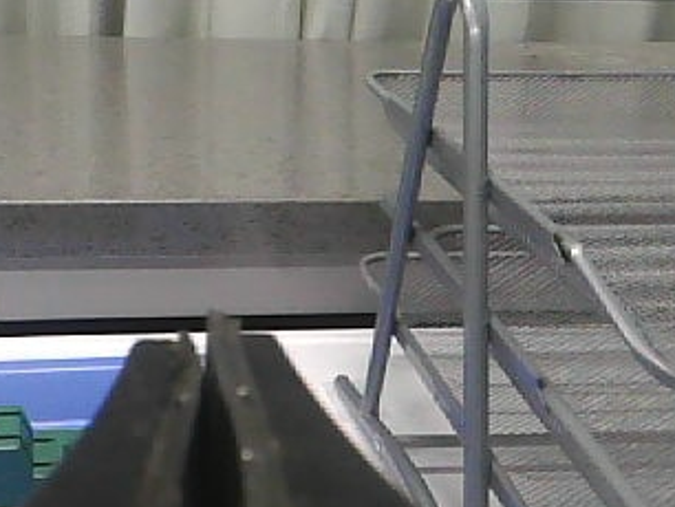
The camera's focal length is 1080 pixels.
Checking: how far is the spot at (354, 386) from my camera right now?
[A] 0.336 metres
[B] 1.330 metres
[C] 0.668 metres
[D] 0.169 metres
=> C
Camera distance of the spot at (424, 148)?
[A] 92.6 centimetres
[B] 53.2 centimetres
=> B
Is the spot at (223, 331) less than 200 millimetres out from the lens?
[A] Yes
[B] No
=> A
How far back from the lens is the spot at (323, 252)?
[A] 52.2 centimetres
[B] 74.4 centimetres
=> B
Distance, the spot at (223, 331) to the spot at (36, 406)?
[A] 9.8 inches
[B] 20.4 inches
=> B
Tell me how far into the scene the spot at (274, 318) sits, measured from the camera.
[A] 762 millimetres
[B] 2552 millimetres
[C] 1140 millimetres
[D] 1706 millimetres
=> A
